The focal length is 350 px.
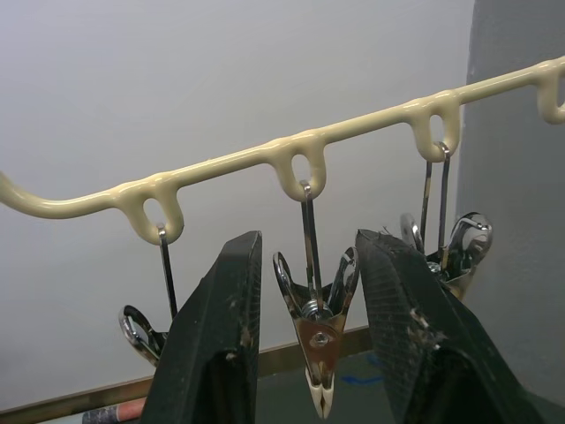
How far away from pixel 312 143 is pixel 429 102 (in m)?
0.046

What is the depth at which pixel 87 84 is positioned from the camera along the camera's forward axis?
66.3 cm

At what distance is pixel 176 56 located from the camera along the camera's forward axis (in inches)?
26.49

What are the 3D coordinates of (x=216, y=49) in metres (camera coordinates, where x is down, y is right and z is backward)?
(-0.319, -0.130, -0.681)

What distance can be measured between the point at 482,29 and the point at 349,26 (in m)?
0.290

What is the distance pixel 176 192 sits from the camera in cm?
11.6

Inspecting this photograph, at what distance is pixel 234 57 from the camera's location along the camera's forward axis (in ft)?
2.274

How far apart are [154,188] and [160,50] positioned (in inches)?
25.91

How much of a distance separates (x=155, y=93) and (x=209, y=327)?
0.719 m

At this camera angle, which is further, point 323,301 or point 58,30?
point 58,30

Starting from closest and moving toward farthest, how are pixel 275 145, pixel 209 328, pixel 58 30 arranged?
pixel 209 328
pixel 275 145
pixel 58 30

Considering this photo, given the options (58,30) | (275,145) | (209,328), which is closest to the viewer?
(209,328)

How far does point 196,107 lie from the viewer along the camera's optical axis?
0.713m

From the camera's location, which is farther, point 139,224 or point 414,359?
point 139,224

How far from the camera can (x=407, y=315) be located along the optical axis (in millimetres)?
66

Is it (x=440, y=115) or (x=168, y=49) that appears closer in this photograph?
(x=440, y=115)

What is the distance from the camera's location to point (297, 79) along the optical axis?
0.730m

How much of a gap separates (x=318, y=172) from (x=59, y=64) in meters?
0.728

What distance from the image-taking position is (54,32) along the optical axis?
62.5 centimetres

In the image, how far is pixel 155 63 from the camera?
0.671m

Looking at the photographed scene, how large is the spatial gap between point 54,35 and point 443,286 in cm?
79.0

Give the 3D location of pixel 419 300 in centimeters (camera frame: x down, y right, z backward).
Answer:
(1.7, 2.6, -6.6)

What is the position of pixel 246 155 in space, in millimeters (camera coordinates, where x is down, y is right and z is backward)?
(-19, -12, -116)
